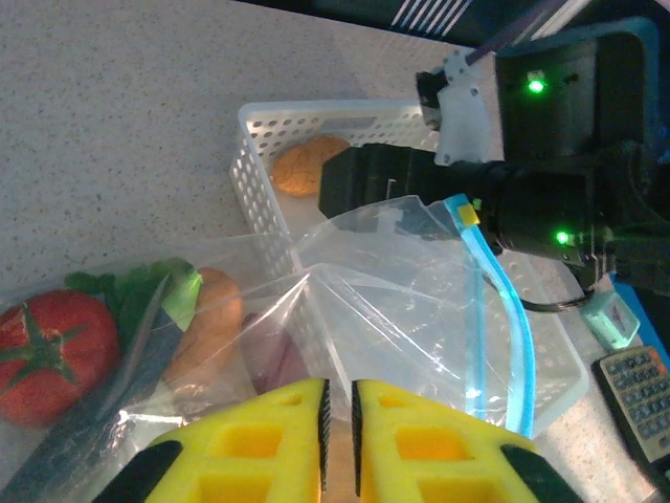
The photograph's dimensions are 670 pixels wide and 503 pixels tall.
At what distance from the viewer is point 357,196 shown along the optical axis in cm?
29.0

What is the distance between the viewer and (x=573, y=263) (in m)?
0.228

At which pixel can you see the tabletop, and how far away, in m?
(126, 94), 0.385 m

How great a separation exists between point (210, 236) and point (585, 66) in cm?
30.1

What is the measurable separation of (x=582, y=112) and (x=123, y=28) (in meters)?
0.431

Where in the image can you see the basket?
(260, 157)

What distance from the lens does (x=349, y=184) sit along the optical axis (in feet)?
0.947

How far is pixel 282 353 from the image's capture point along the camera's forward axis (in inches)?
12.56

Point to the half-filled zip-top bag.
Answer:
(398,304)

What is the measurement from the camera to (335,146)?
41.0cm

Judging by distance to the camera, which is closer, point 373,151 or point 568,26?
point 373,151

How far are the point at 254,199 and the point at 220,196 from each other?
56 millimetres

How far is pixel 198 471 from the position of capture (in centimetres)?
5.8

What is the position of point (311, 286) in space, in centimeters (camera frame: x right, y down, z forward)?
(-1.8, 2.7, 31.3)

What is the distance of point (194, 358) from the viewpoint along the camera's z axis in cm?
27.9

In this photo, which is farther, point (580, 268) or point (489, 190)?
point (489, 190)

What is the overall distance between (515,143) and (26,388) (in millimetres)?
309

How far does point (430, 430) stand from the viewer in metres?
0.070

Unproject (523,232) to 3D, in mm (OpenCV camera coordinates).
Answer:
(111, -11, 239)

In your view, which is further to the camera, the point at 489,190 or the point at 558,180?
the point at 489,190
